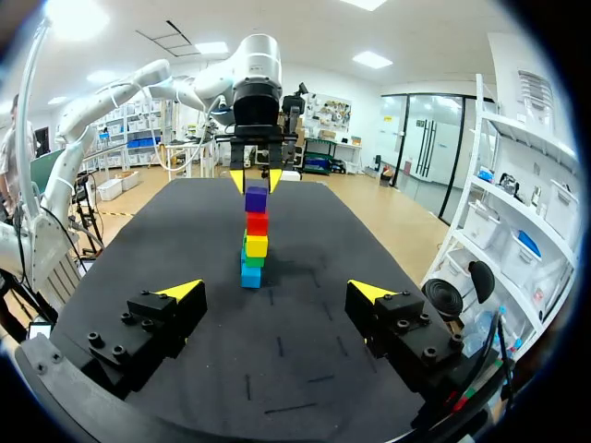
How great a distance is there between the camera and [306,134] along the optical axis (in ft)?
14.107

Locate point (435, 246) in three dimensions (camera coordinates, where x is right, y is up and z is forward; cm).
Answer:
(188.1, -39.3, 184.4)

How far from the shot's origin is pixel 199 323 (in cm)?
22.3

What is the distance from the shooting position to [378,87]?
12.697 feet

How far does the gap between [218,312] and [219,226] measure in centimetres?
25.1

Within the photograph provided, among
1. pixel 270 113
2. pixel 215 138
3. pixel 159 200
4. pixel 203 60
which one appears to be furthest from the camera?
pixel 203 60

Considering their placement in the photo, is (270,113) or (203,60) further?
(203,60)

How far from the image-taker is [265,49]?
0.282 m

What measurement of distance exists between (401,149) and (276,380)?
476.4 centimetres

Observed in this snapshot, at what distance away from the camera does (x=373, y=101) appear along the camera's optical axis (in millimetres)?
4042

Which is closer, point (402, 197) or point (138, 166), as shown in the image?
point (402, 197)

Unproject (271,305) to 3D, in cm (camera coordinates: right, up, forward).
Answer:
(-1.7, -13.9, 27.6)

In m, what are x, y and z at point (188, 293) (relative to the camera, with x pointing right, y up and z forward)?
(-0.047, -0.039, 0.085)

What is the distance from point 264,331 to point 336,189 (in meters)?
3.229

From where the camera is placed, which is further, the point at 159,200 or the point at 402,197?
the point at 402,197

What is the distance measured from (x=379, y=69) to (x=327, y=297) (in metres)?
4.665

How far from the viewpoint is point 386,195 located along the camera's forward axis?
3.356 metres

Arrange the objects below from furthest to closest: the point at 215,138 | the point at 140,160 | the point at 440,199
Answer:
the point at 140,160
the point at 440,199
the point at 215,138

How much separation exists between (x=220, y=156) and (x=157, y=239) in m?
3.999

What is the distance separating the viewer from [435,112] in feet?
8.244

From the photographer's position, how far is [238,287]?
301 mm

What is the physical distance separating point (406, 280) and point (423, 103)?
4352mm

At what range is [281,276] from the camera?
33.8 cm
